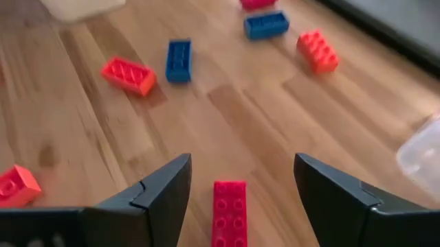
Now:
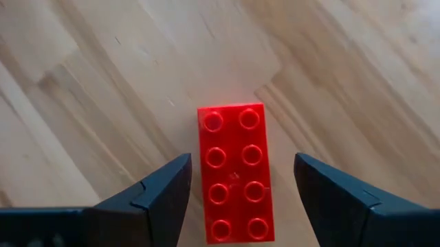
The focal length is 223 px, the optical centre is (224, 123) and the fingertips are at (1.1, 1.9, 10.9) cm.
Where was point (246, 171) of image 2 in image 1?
[235, 212]
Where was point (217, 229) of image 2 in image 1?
[218, 243]
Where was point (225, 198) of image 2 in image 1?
[224, 226]
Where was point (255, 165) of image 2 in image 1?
[240, 210]
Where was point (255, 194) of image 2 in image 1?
[242, 224]
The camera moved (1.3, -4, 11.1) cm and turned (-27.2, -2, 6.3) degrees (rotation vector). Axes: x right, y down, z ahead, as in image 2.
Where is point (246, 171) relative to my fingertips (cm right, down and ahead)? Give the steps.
Match in image 1: (235, 212)
Lens distortion: small
Without the rotation = (235, 212) rotated by (27.2, 2, -6.3) degrees = (245, 100)
Parallax in y = 100 - 171 = -71 px
Pixels from centre = 100 - 123 = -23 px
Depth = (focal length * move down - pixels from centre * move ahead) / parallax = (223 * (-4) - (-23) * 11.1) / (-71) = (-892 - (-255.3)) / (-71) = -636.7 / (-71) = 9.0 cm
Right of the camera = (x - centre x) * depth / focal length = (246 - 224) * 9.0 / 223 = 0.9 cm
Down from the camera = (y - centre y) * depth / focal length = (171 - 123) * 9.0 / 223 = 1.9 cm
From the fingertips = (right, down, depth) - fingertips = (0.9, 1.9, 9.0) - (1.1, 1.9, 10.9) = (-0.2, 0.0, -1.9) cm
Would the fingertips close on that exact spot? yes
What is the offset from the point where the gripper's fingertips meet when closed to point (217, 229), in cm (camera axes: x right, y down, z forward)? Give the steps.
Match in image 1: (218, 243)
Lens distortion: small
Without the rotation = (218, 243) rotated by (27.2, 2, -6.3) degrees = (232, 127)
Parallax in y = 127 - 229 = -102 px
Pixels from centre = 127 - 123 = 4 px
Depth = (focal length * move down - pixels from centre * move ahead) / parallax = (223 * (-4) - 4 * 11.1) / (-102) = (-892 - 44.4) / (-102) = -936.4 / (-102) = 9.2 cm
Right of the camera = (x - centre x) * depth / focal length = (217 - 224) * 9.2 / 223 = -0.3 cm
Down from the camera = (y - centre y) * depth / focal length = (229 - 123) * 9.2 / 223 = 4.4 cm
From the fingertips = (right, down, depth) - fingertips = (-0.3, 4.4, 9.2) - (1.1, 1.9, 10.9) = (-1.4, 2.5, -1.7) cm
Would the fingertips close on that exact spot? maybe
